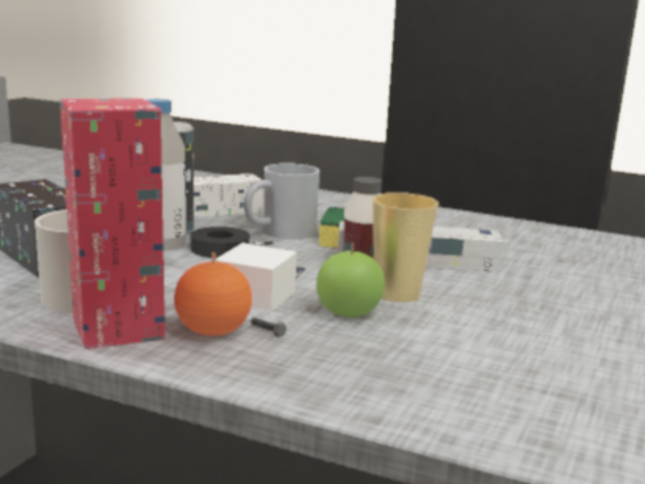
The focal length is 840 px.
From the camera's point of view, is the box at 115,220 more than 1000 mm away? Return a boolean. false
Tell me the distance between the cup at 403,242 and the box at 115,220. around 288 mm
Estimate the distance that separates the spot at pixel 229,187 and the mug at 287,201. around 132 mm
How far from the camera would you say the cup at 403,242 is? around 833 mm
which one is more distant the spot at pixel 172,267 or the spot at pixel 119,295 the spot at pixel 172,267
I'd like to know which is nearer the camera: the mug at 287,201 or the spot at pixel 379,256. the spot at pixel 379,256
